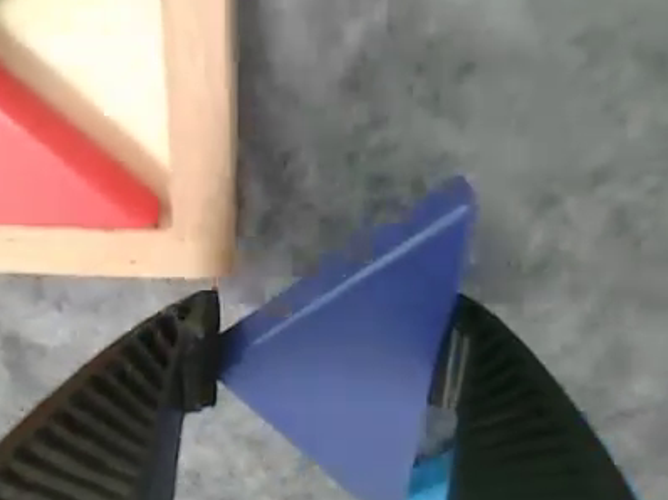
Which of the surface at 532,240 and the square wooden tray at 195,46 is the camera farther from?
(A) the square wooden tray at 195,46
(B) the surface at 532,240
(B) the surface at 532,240

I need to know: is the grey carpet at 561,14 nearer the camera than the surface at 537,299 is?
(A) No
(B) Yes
(B) Yes

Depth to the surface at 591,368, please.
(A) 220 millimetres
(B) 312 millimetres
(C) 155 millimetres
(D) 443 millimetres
(C) 155 millimetres

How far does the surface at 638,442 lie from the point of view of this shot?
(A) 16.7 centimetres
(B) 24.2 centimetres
(A) 16.7 centimetres

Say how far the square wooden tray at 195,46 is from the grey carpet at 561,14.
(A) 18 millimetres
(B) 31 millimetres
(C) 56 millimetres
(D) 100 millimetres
(C) 56 millimetres

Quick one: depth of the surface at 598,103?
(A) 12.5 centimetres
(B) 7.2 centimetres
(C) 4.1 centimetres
(A) 12.5 centimetres

